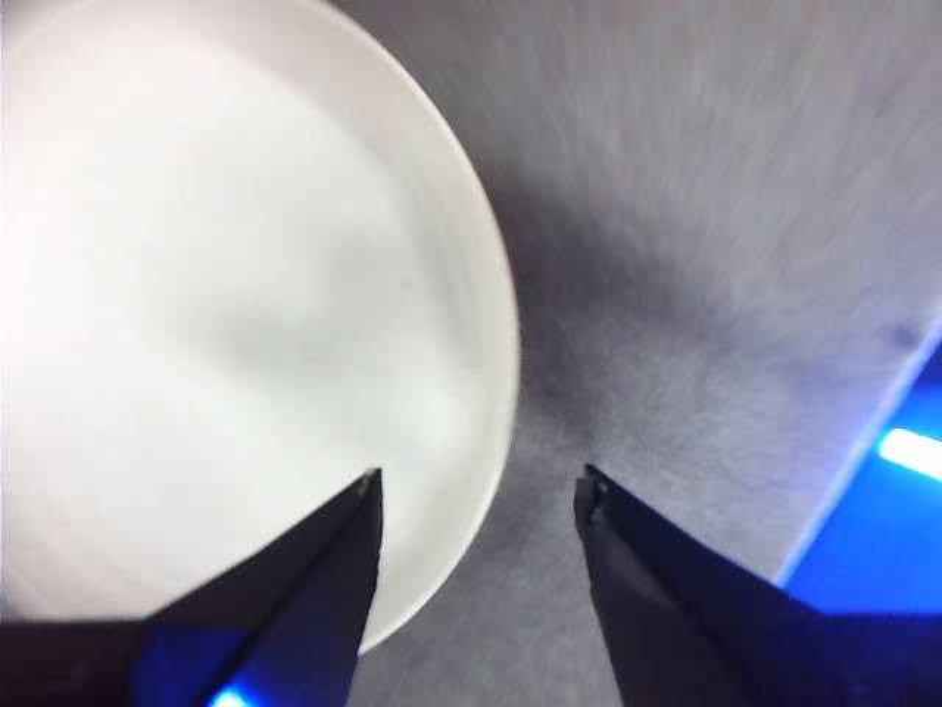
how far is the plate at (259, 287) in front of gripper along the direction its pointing 7.3cm
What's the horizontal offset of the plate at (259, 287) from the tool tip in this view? 6.4cm to the left
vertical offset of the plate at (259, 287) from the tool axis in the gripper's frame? 2.2cm up
